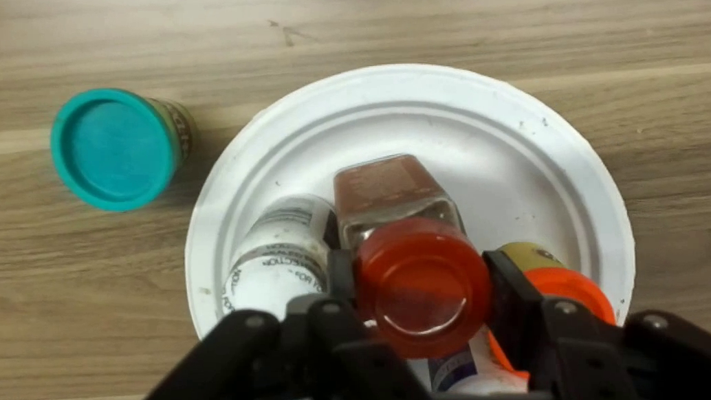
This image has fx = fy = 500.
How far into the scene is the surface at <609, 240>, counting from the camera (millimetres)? 243mm
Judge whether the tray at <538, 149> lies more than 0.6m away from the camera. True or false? False
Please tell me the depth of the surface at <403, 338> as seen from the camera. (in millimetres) 155mm
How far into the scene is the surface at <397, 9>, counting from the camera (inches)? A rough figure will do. 9in
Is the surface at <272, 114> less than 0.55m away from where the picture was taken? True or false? True
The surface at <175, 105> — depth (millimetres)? 242mm
